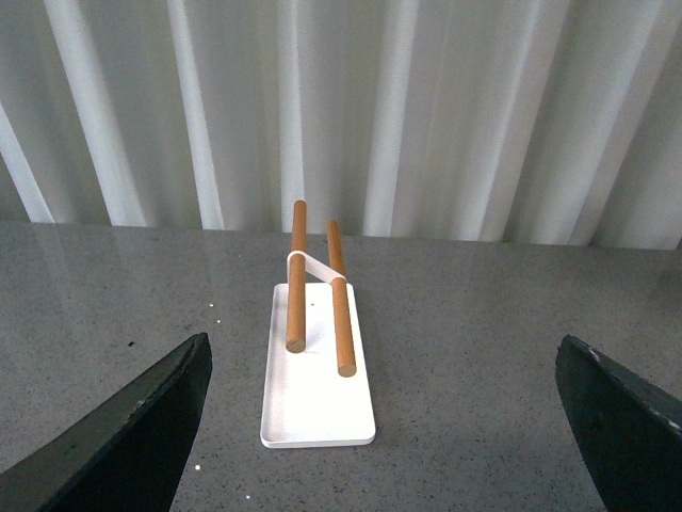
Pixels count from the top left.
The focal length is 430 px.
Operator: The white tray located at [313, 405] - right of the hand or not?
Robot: No
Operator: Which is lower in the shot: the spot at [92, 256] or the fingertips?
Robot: The fingertips
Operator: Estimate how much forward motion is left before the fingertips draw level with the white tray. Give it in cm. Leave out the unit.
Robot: 21.5
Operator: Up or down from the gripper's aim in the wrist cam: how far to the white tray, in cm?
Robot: down by 26.3
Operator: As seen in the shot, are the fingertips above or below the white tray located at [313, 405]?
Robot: Above
